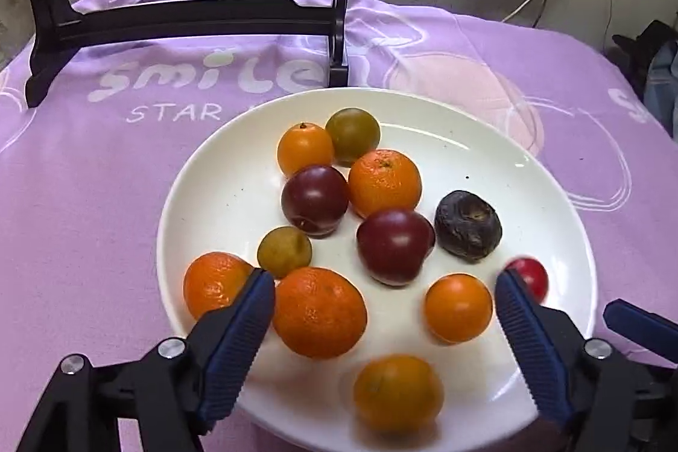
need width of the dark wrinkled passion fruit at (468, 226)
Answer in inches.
1.7
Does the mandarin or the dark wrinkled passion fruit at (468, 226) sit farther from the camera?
dark wrinkled passion fruit
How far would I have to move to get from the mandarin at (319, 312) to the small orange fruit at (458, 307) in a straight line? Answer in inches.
2.5
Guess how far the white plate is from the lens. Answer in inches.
8.3
